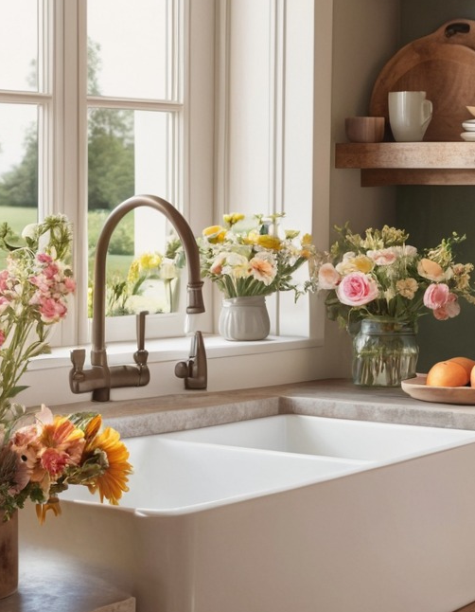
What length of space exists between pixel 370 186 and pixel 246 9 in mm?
562

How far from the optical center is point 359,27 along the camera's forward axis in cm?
321

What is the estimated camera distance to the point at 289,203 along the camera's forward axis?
309 cm

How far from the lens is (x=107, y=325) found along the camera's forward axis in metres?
2.96

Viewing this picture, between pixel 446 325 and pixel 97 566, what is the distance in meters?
1.87

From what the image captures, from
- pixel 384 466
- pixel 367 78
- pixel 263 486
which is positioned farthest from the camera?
pixel 367 78

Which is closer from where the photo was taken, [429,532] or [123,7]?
[429,532]

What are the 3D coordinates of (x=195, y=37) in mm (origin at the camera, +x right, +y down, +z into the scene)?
(-106, -674, 3121)

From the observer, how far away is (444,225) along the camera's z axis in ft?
11.0

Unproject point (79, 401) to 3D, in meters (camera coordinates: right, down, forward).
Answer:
(-0.32, 0.19, 2.55)

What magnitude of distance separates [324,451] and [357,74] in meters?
1.04

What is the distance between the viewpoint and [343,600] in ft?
6.11

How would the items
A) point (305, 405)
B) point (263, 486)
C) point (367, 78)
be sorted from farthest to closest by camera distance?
point (367, 78), point (305, 405), point (263, 486)

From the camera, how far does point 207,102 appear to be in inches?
124

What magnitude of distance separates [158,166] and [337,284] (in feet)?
1.85

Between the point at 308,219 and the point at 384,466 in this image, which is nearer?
the point at 384,466

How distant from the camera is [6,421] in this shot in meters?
1.55

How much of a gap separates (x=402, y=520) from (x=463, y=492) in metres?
0.22

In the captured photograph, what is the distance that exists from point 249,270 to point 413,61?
2.71ft

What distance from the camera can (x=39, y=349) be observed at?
169cm

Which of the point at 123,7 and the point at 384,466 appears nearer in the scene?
the point at 384,466

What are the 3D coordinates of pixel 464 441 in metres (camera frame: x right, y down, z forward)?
(0.39, 0.24, 2.21)

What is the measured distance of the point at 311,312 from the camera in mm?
3094
